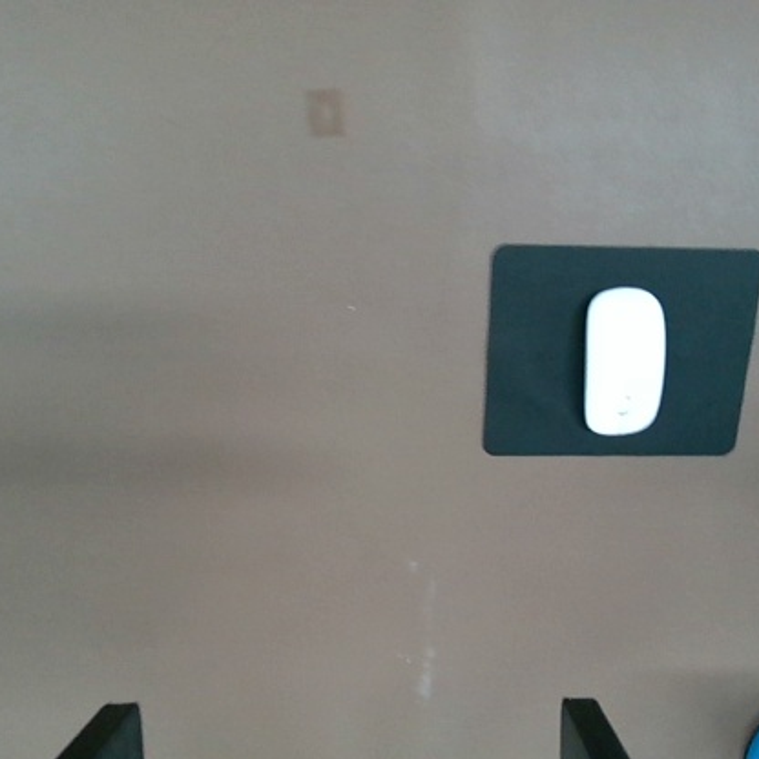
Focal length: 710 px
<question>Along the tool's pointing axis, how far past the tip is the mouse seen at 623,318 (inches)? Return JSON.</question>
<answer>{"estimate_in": 14.4}</answer>
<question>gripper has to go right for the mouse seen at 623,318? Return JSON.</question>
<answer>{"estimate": true}</answer>
